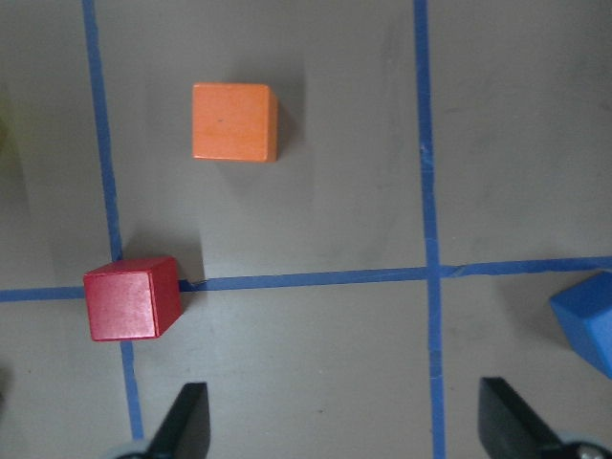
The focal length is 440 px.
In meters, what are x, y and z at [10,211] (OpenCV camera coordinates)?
(-0.235, -0.014, 0.349)

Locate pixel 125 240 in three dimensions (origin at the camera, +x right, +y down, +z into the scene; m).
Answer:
(-0.142, 0.009, 0.348)

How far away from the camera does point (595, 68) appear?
31.6 centimetres

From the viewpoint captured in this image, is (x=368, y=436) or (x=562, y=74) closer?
(x=562, y=74)

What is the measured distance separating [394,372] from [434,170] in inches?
6.29

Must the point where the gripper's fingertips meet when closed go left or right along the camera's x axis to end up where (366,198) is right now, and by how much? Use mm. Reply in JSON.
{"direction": "right", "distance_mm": 32}

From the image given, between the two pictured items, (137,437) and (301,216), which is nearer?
(301,216)

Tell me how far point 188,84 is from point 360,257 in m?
0.182

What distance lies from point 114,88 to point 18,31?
84mm

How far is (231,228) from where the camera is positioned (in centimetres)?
34.2

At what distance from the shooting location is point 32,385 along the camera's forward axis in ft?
1.204

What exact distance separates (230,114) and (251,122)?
0.014m

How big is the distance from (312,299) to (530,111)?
21.2 cm

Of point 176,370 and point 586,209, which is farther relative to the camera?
point 176,370

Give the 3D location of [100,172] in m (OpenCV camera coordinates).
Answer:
(-0.159, -0.044, 0.342)

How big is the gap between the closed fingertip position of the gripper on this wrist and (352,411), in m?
0.217

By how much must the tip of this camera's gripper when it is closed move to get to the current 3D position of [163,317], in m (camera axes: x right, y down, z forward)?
(-0.113, 0.005, 0.154)

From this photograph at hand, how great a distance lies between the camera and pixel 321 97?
0.327m

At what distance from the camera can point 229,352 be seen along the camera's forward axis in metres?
0.355

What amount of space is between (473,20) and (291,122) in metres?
0.149

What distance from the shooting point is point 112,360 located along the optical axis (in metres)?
0.361

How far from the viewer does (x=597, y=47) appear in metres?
0.314

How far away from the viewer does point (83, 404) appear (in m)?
0.367

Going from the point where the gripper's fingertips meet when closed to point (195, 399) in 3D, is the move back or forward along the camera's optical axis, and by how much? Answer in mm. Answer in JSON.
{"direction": "back", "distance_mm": 28}

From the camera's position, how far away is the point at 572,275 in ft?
1.097
